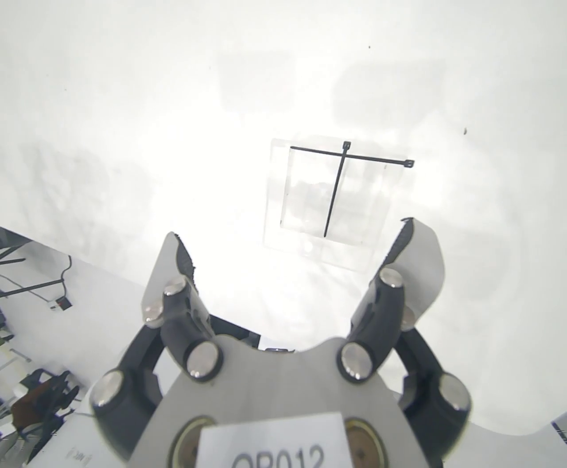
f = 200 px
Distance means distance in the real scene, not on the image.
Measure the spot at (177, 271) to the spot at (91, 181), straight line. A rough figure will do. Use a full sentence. The straight-line distance between the spot at (177, 271) and the spot at (91, 181) is 12 inches.
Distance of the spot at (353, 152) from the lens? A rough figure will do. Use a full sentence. The photo places the spot at (353, 152) at a depth of 7 inches.
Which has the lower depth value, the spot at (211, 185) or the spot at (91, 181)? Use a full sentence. Between the spot at (211, 185) and the spot at (91, 181), the one closer to the camera is the spot at (211, 185).
